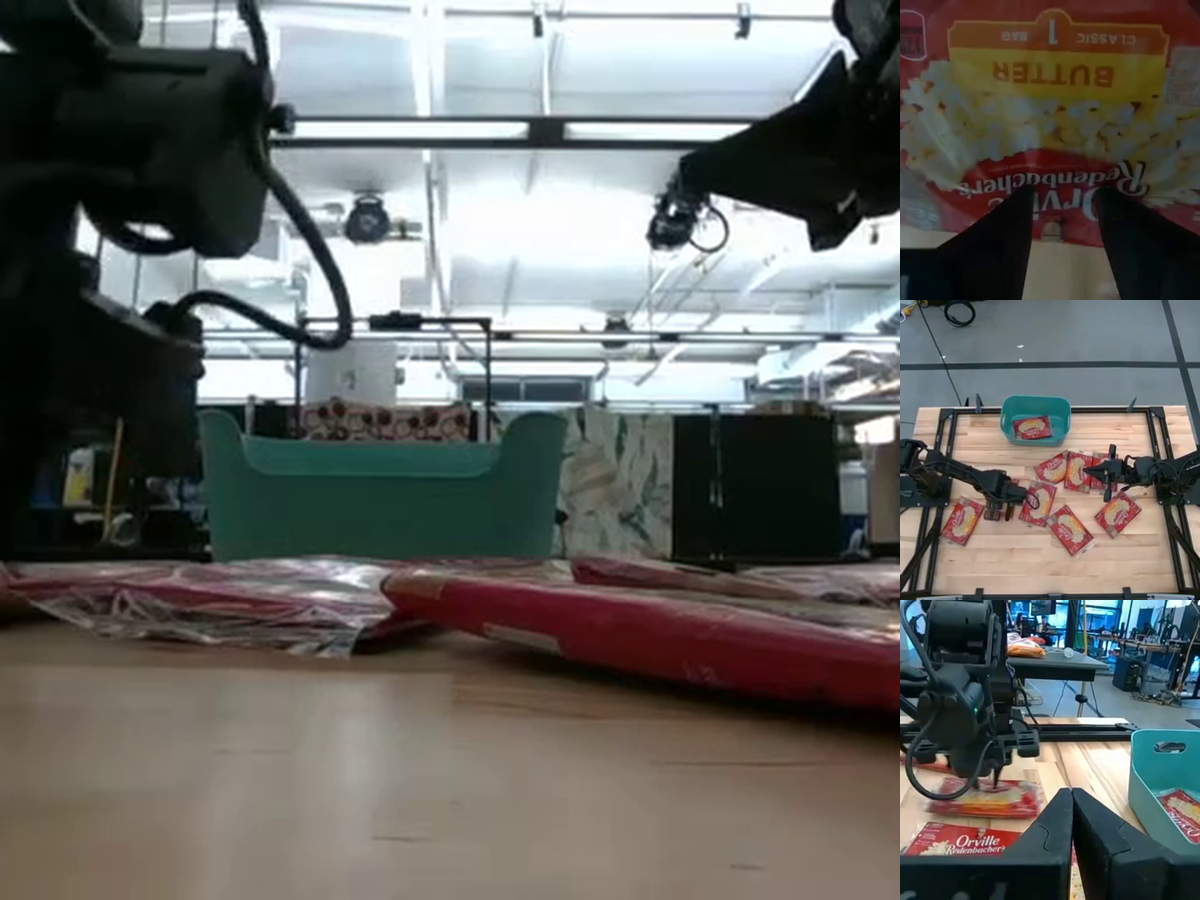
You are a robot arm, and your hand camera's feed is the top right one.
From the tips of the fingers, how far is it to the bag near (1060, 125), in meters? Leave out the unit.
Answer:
0.033
